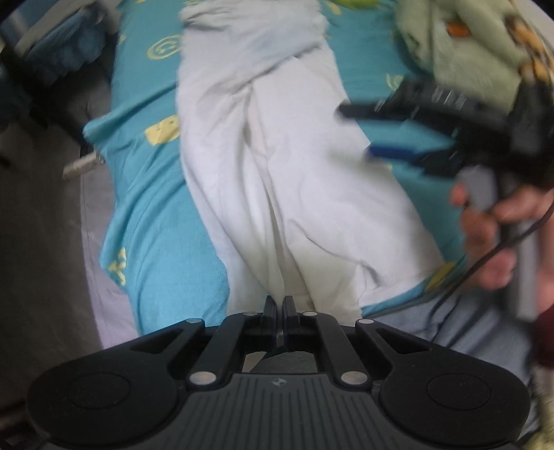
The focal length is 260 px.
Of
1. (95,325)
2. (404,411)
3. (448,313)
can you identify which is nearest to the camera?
(404,411)

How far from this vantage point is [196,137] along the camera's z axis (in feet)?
1.03

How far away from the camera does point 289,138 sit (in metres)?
0.33

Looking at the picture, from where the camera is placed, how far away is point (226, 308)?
0.968 feet

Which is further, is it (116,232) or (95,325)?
(95,325)

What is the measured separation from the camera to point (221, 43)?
14.32 inches

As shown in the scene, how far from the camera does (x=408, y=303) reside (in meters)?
0.30

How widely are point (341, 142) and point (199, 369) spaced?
1.110 feet

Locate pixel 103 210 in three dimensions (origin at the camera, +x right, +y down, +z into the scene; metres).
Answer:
(-0.627, -0.108, 0.760)

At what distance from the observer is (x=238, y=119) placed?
0.33m

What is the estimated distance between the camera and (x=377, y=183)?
319 mm

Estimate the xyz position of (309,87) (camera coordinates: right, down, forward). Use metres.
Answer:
(0.045, -0.235, 0.344)

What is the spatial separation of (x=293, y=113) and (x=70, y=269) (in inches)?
36.09

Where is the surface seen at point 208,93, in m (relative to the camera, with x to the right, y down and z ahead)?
(-0.105, -0.219, 0.326)

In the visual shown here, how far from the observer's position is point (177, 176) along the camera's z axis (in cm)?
32.1

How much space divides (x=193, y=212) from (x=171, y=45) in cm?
39.2

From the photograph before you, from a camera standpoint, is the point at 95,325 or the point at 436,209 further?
the point at 95,325

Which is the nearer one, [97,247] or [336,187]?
[336,187]

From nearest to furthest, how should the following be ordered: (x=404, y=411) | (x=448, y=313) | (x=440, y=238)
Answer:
(x=404, y=411) < (x=448, y=313) < (x=440, y=238)

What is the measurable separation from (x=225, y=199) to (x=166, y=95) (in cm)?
24.6

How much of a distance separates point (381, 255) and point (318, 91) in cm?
25.7

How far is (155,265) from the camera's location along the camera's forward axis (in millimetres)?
307

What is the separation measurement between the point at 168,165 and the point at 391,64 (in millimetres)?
482
